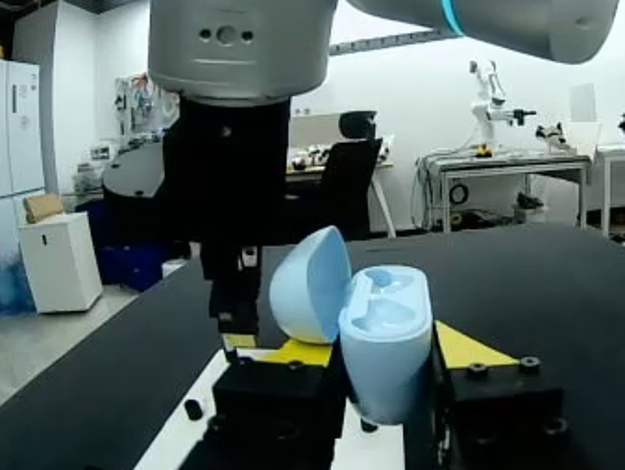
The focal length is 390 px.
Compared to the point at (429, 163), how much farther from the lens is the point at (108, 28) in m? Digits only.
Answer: 0.85
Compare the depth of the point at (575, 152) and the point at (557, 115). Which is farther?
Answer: point at (557, 115)
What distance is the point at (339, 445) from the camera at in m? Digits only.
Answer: 0.21
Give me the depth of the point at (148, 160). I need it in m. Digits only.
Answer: 0.22
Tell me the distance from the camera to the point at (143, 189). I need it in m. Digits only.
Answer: 0.20
